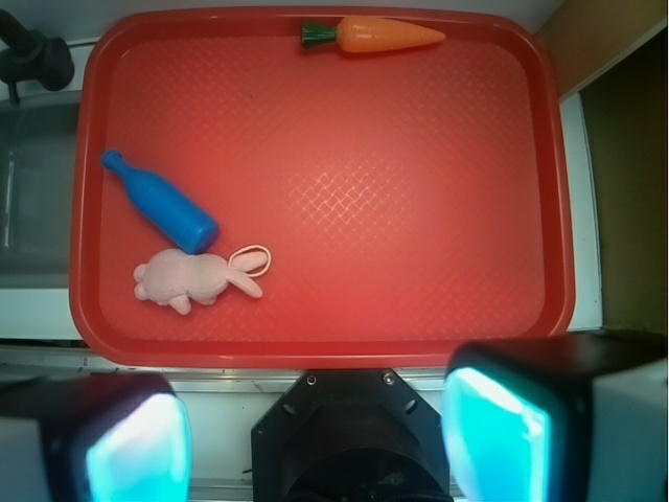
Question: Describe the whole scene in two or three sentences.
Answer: A red tray with a textured surface sits in the middle, holding an orange toy carrot near the top, and a blue bottle and a pale pink plush toy on the left. A grey basin and a dark tap-like fixture are at the left, and a wooden panel is at the upper right. Dark gripper parts with glowing cyan areas show along the bottom.

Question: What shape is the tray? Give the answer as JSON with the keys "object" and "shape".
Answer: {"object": "tray", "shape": "rectangle with rounded corners"}

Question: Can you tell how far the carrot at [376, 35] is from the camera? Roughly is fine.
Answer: 0.28 m

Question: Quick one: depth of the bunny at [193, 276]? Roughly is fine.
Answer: 0.25 m

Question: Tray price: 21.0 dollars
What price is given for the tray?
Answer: 21.0 dollars

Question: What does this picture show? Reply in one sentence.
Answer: A red tray seen from above holds a toy carrot, a blue bottle and a pale pink plush animal, with parts of a gripper at the bottom edge.

